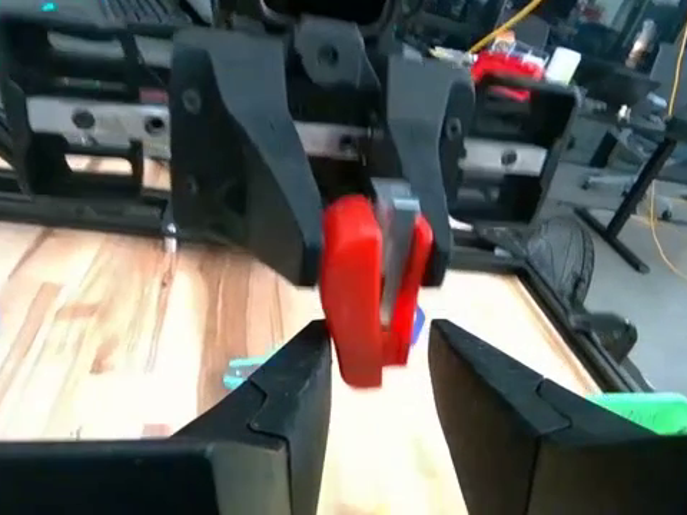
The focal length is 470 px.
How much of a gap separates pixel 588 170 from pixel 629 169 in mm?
372

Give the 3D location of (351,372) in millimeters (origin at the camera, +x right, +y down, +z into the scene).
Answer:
(2, 25, 99)

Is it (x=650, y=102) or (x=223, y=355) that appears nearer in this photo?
(x=223, y=355)

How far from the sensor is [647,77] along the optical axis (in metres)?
2.486

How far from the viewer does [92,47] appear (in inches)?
5.50

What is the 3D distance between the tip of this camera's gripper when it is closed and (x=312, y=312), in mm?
337

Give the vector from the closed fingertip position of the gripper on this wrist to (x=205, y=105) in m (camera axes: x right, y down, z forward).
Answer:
(-0.047, -0.059, 0.012)

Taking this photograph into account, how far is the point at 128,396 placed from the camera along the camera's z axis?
32.1 centimetres

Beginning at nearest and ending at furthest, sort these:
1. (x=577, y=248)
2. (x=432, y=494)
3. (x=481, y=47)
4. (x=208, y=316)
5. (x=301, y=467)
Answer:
(x=301, y=467)
(x=432, y=494)
(x=208, y=316)
(x=577, y=248)
(x=481, y=47)

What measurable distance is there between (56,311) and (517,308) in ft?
1.523

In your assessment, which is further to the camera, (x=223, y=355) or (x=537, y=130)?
(x=223, y=355)

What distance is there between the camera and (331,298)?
3.56 inches

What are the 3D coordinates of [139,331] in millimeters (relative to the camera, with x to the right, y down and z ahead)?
(-165, 60, 373)

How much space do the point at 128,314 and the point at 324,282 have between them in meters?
0.346

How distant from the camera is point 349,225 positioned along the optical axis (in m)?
0.086

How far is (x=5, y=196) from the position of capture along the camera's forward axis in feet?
1.470

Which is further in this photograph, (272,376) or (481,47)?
(481,47)

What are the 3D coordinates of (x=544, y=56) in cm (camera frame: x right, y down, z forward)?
(93.8, -93.8, 214.0)

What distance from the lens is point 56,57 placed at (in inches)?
5.33

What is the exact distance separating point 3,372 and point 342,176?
0.297 meters

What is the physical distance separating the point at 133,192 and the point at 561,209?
371.8 cm

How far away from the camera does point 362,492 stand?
0.998 ft

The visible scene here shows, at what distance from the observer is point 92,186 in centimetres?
15.0

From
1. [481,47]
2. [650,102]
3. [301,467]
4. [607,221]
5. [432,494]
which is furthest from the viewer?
[607,221]

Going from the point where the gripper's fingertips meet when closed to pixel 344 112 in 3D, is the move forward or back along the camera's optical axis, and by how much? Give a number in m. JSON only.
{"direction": "forward", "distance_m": 0.043}

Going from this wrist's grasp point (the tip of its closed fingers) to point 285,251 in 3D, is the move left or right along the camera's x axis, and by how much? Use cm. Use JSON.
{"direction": "left", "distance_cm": 2.2}

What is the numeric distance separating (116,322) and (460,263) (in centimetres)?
38.6
